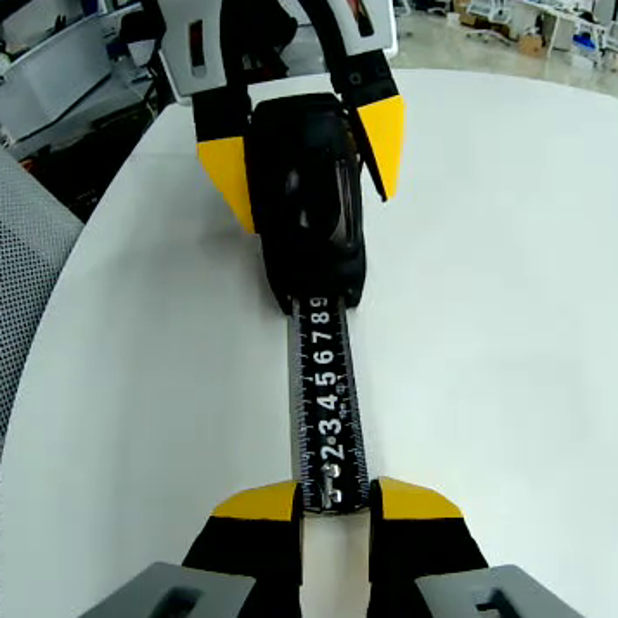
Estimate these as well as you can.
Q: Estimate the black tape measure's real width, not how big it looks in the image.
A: 2.3 cm
